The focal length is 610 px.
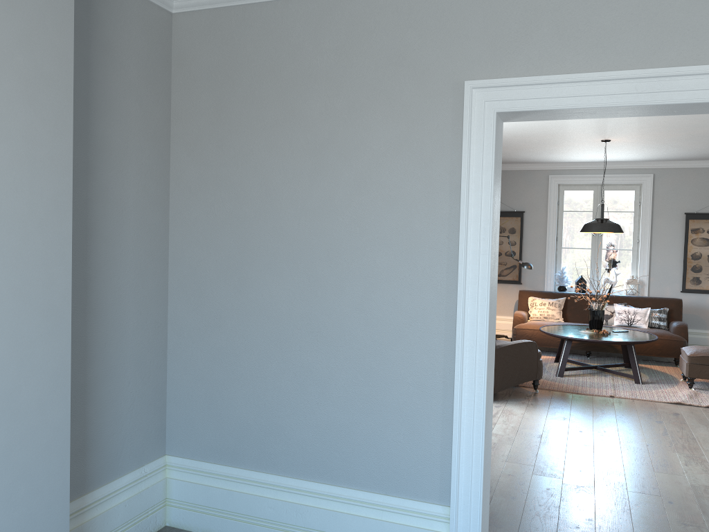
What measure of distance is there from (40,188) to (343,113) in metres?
1.33

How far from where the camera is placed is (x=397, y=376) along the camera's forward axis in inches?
109

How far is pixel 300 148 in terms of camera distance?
292 centimetres

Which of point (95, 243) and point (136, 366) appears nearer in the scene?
point (95, 243)

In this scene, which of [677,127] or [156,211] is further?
[677,127]

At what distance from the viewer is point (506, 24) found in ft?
8.41

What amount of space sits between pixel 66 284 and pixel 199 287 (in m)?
0.95

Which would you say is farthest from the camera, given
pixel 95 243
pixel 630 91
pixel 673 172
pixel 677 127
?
pixel 673 172

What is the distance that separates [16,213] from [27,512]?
3.36 feet

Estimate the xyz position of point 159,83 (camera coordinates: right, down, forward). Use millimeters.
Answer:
(-979, -896, 3084)

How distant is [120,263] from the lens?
9.44 ft

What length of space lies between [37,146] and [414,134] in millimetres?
1495

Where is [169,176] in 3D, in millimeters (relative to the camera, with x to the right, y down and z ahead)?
(-960, -444, 3184)

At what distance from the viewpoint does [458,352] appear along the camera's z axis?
2.63 meters

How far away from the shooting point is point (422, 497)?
2.75m

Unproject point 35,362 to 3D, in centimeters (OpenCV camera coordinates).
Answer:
(-110, 35, 212)

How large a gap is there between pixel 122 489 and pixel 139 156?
159cm

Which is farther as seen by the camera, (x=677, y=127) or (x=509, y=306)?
(x=509, y=306)

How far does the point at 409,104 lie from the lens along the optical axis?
2.72m

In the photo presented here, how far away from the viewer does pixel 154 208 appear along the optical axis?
3.09 m

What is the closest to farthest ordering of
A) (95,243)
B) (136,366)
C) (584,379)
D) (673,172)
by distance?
1. (95,243)
2. (136,366)
3. (584,379)
4. (673,172)

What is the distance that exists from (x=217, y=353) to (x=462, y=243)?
1372 mm

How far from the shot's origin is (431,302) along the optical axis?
2.71 metres
